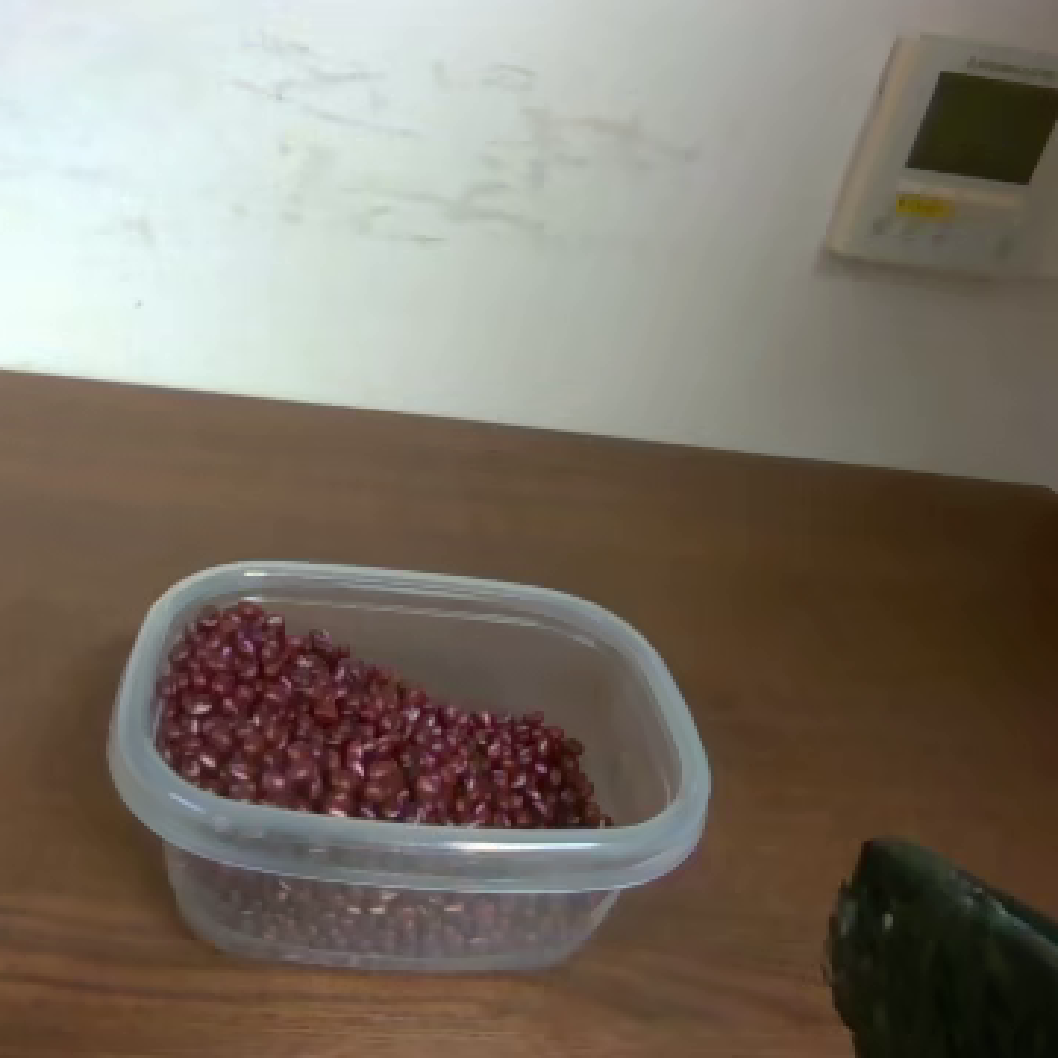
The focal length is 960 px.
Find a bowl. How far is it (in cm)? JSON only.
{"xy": [321, 891], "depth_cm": 24.8}
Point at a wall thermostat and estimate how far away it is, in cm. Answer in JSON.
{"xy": [980, 127], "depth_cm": 57.4}
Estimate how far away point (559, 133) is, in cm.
56.1
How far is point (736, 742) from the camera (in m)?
0.39
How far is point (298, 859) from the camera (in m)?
0.23
